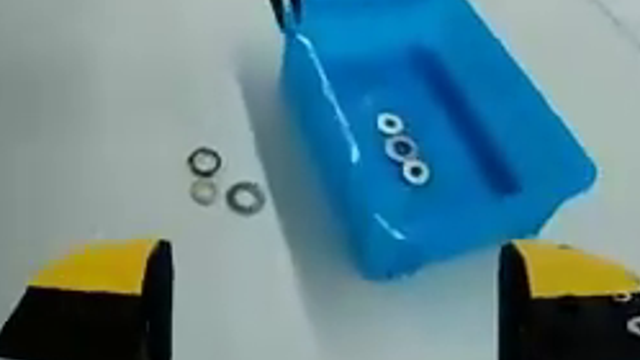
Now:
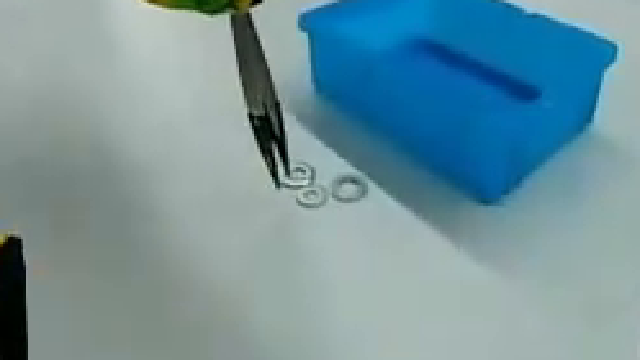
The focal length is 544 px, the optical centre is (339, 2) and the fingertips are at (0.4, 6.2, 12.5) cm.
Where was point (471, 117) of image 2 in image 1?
[394, 185]
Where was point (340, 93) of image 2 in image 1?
[297, 90]
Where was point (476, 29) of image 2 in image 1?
[478, 73]
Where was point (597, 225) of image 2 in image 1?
[473, 347]
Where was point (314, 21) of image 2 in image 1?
[301, 9]
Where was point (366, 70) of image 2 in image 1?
[318, 88]
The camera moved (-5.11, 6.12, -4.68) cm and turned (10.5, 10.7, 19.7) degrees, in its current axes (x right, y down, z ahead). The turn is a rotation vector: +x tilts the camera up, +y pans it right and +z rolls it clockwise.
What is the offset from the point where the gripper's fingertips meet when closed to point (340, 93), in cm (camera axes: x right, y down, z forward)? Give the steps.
In image 1: (297, 90)
Lens distortion: small
With the camera's turn undone = (297, 90) rotated by (-10.5, -10.7, -19.7) degrees = (242, 227)
Shift in y = 227 − 93 = 134 px
Pixels from centre = 227 − 2 = 225 px
Depth = (focal length × move down − pixels from centre × move ahead) / shift = (544 × 6.12 − 225 × (-4.68)) / 134 = (3329.28 − (-1053)) / 134 = 4382.28 / 134 = 32.7 cm
Right of the camera = (x − centre x) × depth / focal length = (340 − 339) × 32.7 / 544 = 0.1 cm
Down from the camera = (y − centre y) × depth / focal length = (93 − 2) × 32.7 / 544 = 5.5 cm
Offset = (right, down, depth) − fingertips = (0.1, 5.5, 32.7) − (0.4, 6.2, 12.5) = (-0.3, -0.7, 20.2) cm
Is that point where the fingertips would close? no
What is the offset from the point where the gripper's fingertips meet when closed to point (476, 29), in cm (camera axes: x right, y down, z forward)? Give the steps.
In image 1: (478, 73)
Lens distortion: small
With the camera's turn undone = (478, 73) rotated by (-10.5, -10.7, -19.7) degrees = (411, 137)
Shift in y = 137 − 29 = 108 px
Pixels from centre = 137 − 2 = 135 px
Depth = (focal length × move down − pixels from centre × move ahead) / shift = (544 × 6.12 − 135 × (-4.68)) / 108 = (3329.28 − (-631.8)) / 108 = 3961.08 / 108 = 36.7 cm
Right of the camera ≈ 9.5 cm
Down from the camera ≈ 1.8 cm
Offset = (right, down, depth) − fingertips = (9.5, 1.8, 36.7) − (0.4, 6.2, 12.5) = (9.1, -4.4, 24.2) cm
Is that point where the fingertips would close? no
